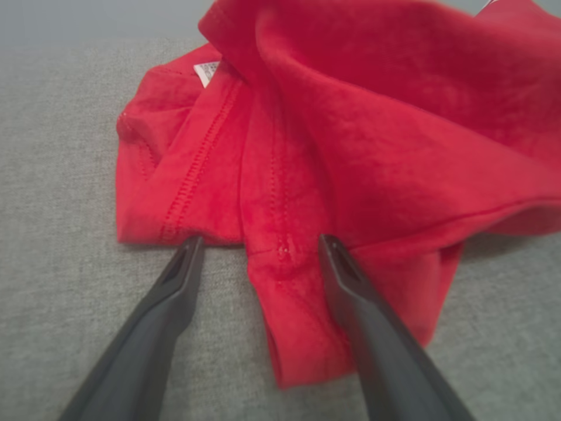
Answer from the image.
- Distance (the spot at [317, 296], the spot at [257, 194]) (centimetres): 4.3
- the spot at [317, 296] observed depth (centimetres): 9.5
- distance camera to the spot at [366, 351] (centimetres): 6.7
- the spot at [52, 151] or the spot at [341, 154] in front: spot at [341, 154]
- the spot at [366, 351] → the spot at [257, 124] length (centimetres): 9.2
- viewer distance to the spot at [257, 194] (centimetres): 10.8
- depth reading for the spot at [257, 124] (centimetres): 12.0
